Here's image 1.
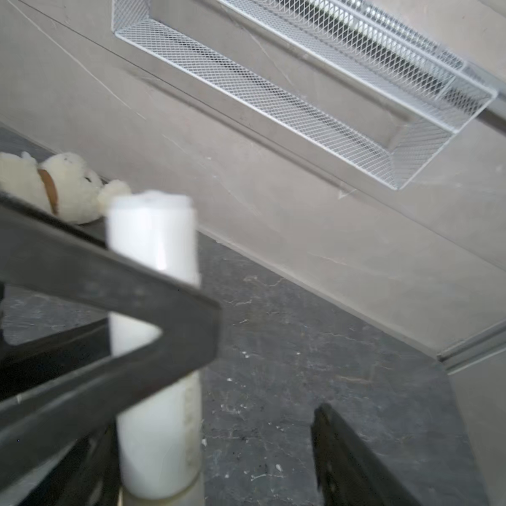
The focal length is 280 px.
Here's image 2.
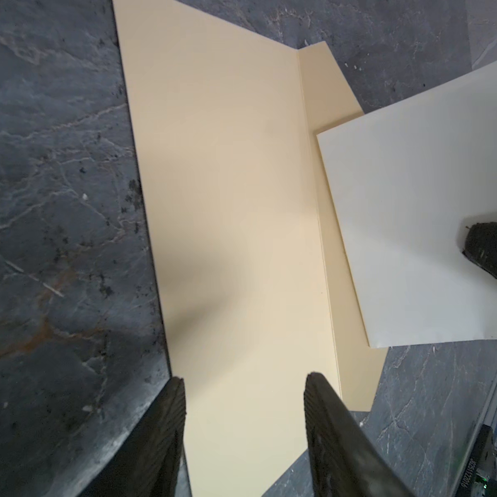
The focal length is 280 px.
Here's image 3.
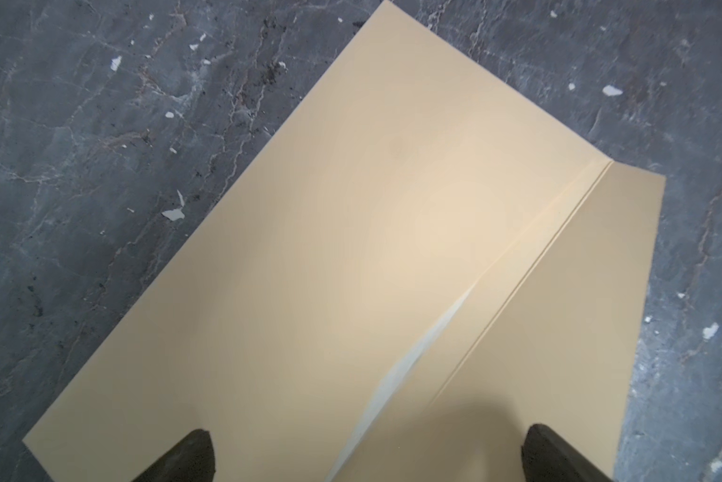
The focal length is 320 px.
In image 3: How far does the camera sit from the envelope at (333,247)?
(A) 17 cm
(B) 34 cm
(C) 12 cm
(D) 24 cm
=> C
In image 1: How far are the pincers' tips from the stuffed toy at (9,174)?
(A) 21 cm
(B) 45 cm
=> B
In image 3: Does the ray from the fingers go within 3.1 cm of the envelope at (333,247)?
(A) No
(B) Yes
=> A
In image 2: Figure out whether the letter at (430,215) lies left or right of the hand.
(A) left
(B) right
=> B
